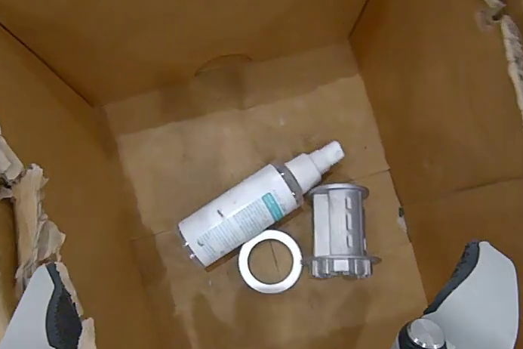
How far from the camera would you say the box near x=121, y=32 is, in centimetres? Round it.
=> The camera is 22 centimetres from the box near x=121, y=32.
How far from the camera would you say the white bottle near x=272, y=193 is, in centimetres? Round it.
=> The camera is 26 centimetres from the white bottle near x=272, y=193.
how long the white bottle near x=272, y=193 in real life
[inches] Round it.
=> 5 inches, roughly.
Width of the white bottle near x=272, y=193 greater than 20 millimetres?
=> Yep
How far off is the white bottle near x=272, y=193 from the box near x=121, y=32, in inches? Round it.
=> They're about 5 inches apart.
